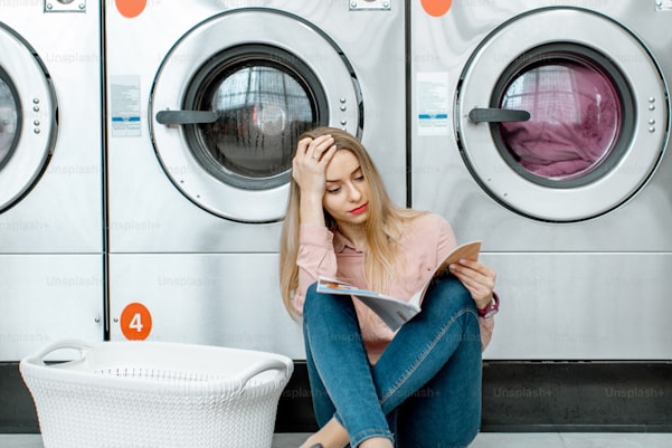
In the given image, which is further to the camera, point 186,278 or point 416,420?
point 186,278

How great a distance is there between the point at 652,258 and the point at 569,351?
34 centimetres

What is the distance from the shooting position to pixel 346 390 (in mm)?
1613

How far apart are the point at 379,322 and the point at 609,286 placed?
74 centimetres

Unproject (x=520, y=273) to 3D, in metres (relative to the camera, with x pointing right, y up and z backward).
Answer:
(0.51, -0.14, -2.22)

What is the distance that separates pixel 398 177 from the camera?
220 cm

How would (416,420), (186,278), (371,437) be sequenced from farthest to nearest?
1. (186,278)
2. (416,420)
3. (371,437)

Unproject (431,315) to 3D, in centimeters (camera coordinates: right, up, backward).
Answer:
(20, -19, -169)

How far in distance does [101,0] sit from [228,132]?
0.50 m

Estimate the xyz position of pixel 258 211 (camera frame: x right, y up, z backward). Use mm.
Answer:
(-209, 34, -2182)

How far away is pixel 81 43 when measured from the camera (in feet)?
7.21

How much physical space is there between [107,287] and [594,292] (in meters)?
1.35

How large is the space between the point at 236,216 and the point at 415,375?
0.75 m

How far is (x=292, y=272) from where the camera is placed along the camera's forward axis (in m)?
1.90

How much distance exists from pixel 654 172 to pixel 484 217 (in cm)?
48

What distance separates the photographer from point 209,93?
2.24 metres

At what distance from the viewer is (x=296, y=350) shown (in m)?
2.25

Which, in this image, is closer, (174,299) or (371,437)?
(371,437)

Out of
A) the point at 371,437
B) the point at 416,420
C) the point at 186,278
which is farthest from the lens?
the point at 186,278

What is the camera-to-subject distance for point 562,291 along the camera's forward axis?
2.21 m

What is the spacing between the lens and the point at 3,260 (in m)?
2.23

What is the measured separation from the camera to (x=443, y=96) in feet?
7.16
